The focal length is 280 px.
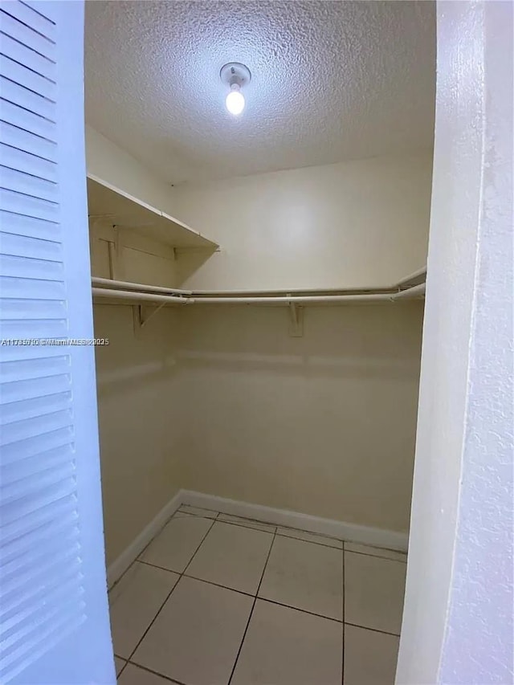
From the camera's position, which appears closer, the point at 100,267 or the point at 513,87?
the point at 513,87

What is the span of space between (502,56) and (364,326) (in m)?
1.46

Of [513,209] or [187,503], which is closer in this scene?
[513,209]

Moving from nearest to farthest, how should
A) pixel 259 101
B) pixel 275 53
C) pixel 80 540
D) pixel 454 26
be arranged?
pixel 454 26, pixel 80 540, pixel 275 53, pixel 259 101

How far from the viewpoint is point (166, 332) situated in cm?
197

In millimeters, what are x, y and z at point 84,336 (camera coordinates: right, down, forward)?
(-337, -11, 546)

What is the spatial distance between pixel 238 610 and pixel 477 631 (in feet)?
4.70

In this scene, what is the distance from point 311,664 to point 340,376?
131 centimetres

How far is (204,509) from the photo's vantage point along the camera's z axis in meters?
2.09

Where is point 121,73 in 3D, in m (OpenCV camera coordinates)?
(-0.50, -1.00, 1.03)

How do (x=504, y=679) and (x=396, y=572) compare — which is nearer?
(x=504, y=679)

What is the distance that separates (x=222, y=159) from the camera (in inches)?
63.5

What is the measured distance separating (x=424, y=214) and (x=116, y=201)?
1.57 m

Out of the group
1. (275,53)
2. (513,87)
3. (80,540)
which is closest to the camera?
(513,87)

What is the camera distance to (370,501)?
70.1 inches

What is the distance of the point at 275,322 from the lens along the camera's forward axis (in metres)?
1.86

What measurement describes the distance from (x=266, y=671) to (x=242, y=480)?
95 cm

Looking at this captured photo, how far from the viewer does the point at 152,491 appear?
6.06 ft

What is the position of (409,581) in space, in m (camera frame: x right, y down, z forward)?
(0.31, 0.48, 0.57)

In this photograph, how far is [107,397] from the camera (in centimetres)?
147

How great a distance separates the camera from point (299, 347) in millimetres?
1826

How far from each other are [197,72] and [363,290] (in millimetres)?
1199

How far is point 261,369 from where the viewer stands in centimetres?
190
